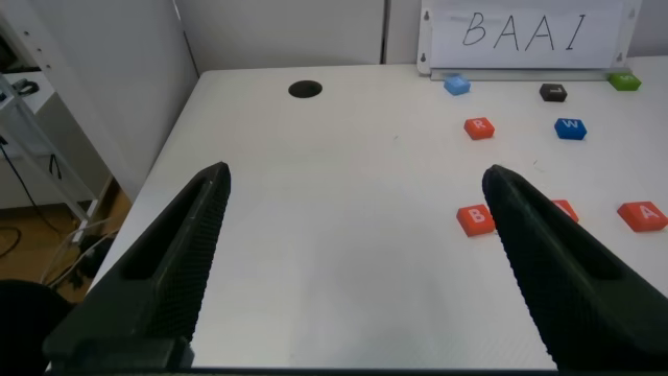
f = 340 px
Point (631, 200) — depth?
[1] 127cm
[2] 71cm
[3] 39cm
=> [3]
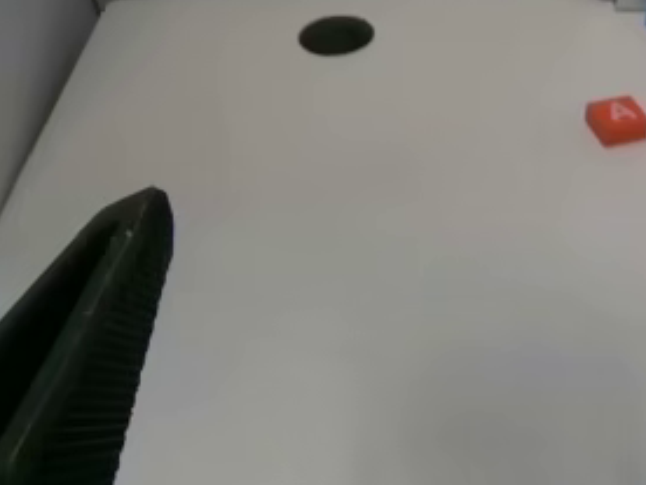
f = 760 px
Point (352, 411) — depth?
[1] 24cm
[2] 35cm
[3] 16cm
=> [2]
